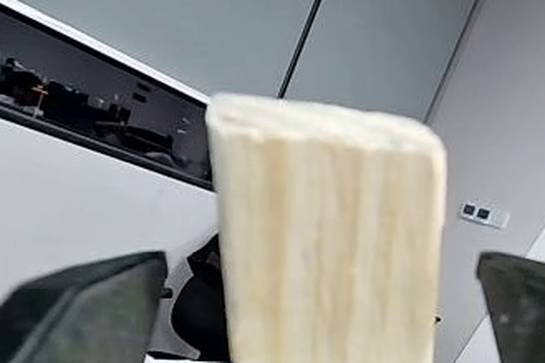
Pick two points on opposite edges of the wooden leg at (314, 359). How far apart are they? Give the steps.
Physical size ≈ 3.8 cm
Edges: (232, 359), (429, 359)
Apparent size = 429 - 232 = 197 px
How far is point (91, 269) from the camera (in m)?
0.08
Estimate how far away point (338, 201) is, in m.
0.09
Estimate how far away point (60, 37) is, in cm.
159.4
